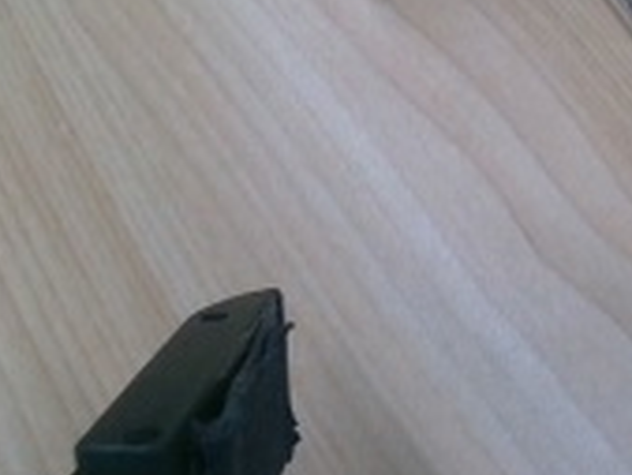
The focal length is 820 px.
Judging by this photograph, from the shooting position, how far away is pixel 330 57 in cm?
18.3

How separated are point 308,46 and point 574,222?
6.9 centimetres

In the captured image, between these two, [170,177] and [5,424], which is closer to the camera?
[5,424]

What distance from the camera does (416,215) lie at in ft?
0.55

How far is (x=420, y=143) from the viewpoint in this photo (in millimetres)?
175

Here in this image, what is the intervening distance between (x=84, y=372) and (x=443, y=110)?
9.0cm

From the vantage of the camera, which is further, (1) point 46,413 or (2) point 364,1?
(2) point 364,1

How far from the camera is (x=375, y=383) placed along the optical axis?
0.15 metres

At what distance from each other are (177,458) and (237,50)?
0.13 m

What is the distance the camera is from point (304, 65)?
181 millimetres

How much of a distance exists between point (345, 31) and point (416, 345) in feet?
0.24

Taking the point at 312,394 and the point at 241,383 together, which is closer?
the point at 241,383

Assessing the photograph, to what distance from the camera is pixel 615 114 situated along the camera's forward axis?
0.598ft

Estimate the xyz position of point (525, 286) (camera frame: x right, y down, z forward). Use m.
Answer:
(0.043, 0.010, 0.163)

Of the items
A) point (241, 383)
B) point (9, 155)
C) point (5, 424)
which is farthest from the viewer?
point (9, 155)

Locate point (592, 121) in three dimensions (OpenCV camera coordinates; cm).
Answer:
(6.4, -2.7, 18.1)

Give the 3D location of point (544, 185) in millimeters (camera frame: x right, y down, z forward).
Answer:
(50, -12, 173)

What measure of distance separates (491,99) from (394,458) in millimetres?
83

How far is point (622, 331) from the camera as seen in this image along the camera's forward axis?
160mm

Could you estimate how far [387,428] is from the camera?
0.488 feet

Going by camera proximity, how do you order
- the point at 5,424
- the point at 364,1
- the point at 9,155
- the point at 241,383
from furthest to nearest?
the point at 364,1
the point at 9,155
the point at 5,424
the point at 241,383

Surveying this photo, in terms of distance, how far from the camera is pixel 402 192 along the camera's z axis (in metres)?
0.17
